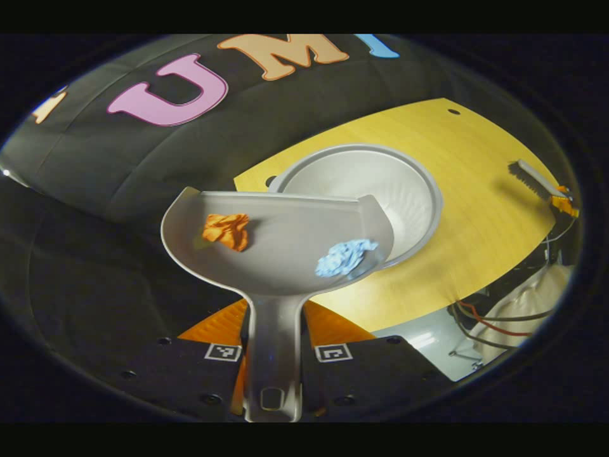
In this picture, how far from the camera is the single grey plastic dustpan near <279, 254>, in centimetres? 15.5 centimetres
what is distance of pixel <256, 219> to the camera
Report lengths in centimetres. 16.9 centimetres
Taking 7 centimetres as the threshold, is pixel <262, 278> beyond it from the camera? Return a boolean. true
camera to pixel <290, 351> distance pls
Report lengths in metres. 0.087 metres
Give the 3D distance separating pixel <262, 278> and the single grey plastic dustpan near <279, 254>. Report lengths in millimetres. 26 millimetres
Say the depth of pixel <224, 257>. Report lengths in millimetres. 146 millimetres
